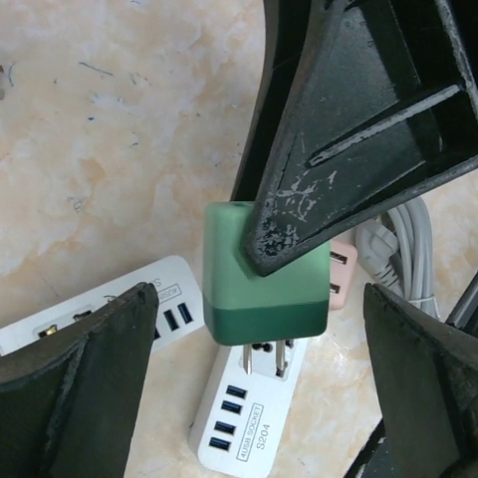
Q: If the lens is focused on the green USB plug, should I tell the photographer to turn the focus farther or nearer to sharpen the white USB socket block located at (x=241, y=415)?
A: farther
Q: From the camera's view, which of the two is not the leftmost: the white power strip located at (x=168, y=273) or the green USB plug?
A: the green USB plug
Q: If the box drawn around the white USB socket block located at (x=241, y=415) is expanded until it covers the white power strip too, which vertical edge of the box stays where it was, the right or left one?
A: right
Q: If a sensor reports each object's distance from the lens in meters, which reading would be higher, the white USB socket block located at (x=241, y=415) or the green USB plug?
A: the white USB socket block
